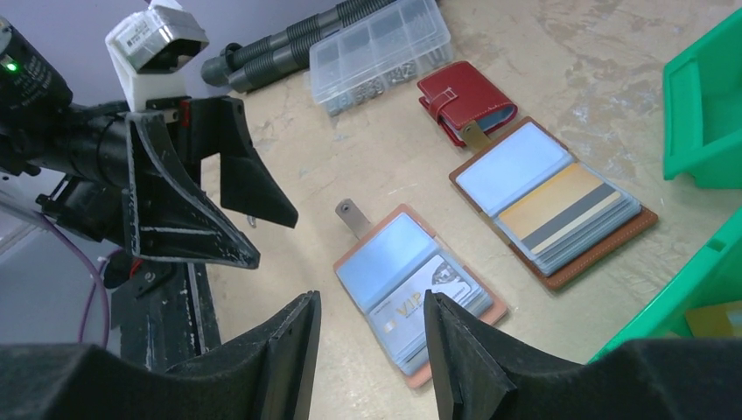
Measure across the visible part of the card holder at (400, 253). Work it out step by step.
Physical size ≈ 10.4 cm
Edge pixels: (361, 311), (442, 241)
Size in the image = sqrt((442 - 361)^2 + (311 - 241)^2) = 107 px
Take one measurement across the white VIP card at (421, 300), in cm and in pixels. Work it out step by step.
Physical size ≈ 9.0 cm
Edge pixels: (380, 340), (454, 269)
Size in the image = sqrt((454 - 380)^2 + (340 - 269)^2) = 103 px
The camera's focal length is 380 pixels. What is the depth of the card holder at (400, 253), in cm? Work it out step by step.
Distance = focal length * physical size / size in the image = 380 * 10.4 / 107 = 36.9 cm
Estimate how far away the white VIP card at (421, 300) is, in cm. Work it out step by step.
Distance = focal length * physical size / size in the image = 380 * 9.0 / 103 = 33.2 cm
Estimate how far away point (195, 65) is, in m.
0.72
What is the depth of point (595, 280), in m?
0.30
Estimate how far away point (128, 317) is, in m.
0.52
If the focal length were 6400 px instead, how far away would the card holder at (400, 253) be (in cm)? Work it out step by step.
Distance = focal length * physical size / size in the image = 6400 * 10.4 / 107 = 622.1 cm
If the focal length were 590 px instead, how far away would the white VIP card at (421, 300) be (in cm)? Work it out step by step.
Distance = focal length * physical size / size in the image = 590 * 9.0 / 103 = 51.6 cm
